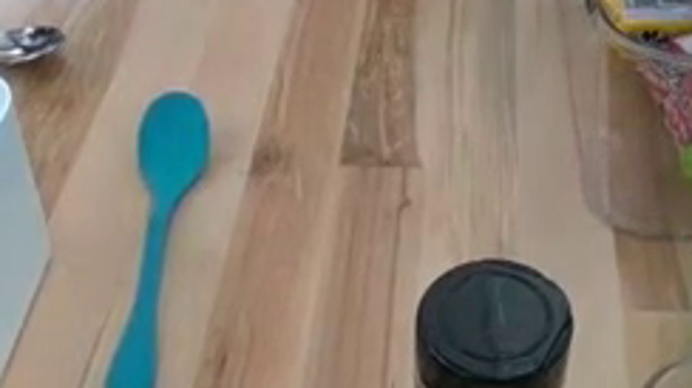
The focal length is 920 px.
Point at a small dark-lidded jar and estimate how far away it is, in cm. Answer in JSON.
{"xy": [494, 335], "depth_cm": 25.3}
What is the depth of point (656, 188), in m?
0.45
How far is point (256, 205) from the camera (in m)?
0.44
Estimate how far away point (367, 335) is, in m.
0.39
